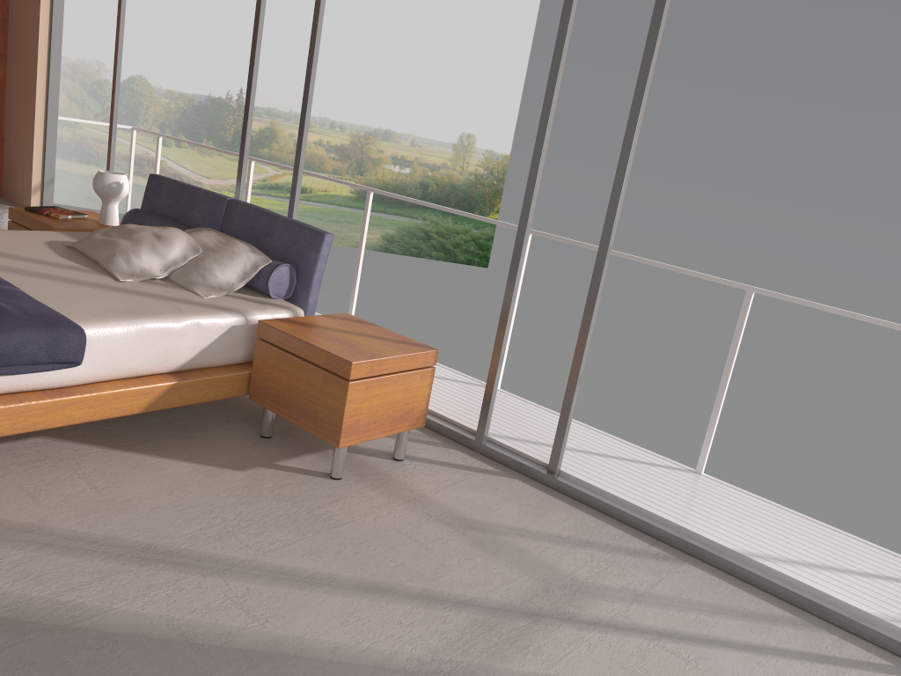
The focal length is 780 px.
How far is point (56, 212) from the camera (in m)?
5.132
